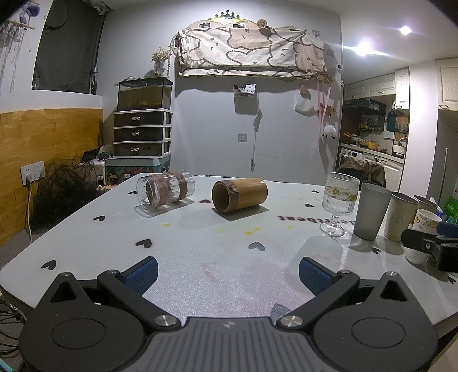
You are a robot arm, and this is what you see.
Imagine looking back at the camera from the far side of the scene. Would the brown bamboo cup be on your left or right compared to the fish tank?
Left.
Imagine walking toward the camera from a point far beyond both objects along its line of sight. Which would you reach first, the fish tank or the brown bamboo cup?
The fish tank.
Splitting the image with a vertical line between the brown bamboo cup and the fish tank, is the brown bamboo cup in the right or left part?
Right.
